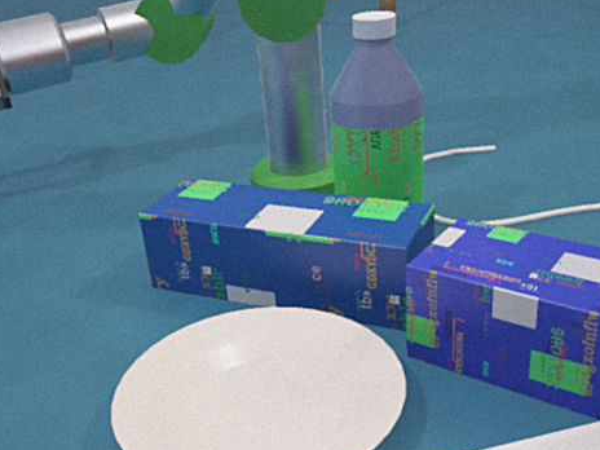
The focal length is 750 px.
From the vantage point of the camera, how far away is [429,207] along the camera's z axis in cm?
51.6

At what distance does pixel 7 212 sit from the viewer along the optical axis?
72.4 centimetres

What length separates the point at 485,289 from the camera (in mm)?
413

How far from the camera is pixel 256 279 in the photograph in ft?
1.725

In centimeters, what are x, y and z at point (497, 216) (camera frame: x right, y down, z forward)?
(16.7, -0.7, 63.7)

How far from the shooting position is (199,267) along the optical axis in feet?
1.779

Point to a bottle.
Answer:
(378, 118)

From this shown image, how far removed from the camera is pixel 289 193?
55.7 centimetres

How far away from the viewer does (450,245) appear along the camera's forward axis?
45.7 centimetres

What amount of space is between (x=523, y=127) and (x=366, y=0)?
0.860 m

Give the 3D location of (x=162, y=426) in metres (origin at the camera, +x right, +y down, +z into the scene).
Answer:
(-0.076, 0.111, 0.413)

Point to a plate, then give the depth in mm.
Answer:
[257, 401], 434 mm

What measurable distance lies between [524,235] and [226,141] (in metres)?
0.469

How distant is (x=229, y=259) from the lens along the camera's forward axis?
1.731 ft

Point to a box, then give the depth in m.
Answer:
[528, 312], 0.403 m
